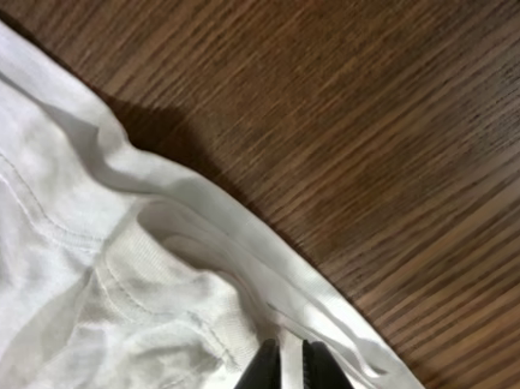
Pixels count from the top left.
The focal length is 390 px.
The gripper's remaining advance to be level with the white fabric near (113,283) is 0.8 inches.
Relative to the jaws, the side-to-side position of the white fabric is 2.1 inches to the left.
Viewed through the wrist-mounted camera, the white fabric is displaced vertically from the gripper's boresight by 0.3 inches up.
